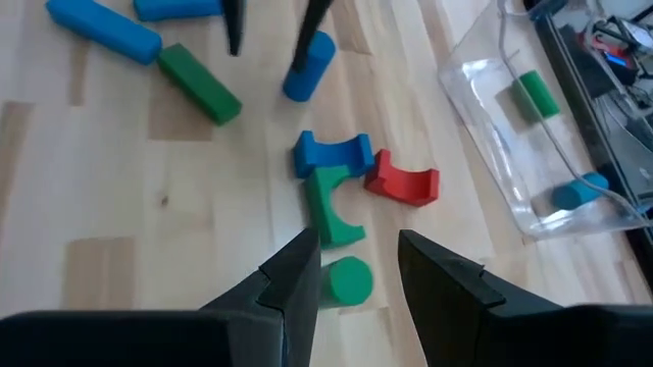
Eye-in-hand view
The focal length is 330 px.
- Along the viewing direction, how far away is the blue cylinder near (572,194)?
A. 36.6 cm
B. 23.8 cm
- A. 36.6 cm
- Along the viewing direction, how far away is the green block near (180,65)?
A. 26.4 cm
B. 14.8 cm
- A. 26.4 cm
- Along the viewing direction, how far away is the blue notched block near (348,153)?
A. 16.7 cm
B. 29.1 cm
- B. 29.1 cm
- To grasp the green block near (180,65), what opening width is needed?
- 2.6 cm
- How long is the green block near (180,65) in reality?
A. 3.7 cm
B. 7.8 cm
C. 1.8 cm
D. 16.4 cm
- B. 7.8 cm
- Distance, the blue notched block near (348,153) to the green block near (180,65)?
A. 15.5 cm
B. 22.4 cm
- A. 15.5 cm
